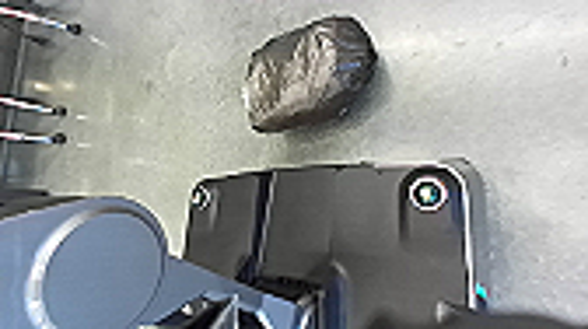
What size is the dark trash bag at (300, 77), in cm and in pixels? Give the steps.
True span ~ 34.8 cm
Edges: (246, 95), (376, 52)
Span in pixels = sqrt((376 - 246)**2 + (95 - 52)**2) = 137 px
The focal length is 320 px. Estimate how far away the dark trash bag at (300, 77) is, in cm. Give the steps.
Depth = focal length * true span / span in pixels = 320 * 34.8 / 137 = 81.3 cm
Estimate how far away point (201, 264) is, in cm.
76.1
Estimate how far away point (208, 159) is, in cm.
119.7
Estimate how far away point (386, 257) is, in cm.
52.7
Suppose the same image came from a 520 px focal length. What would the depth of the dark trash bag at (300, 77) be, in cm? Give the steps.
Depth = focal length * true span / span in pixels = 520 * 34.8 / 137 = 132.1 cm
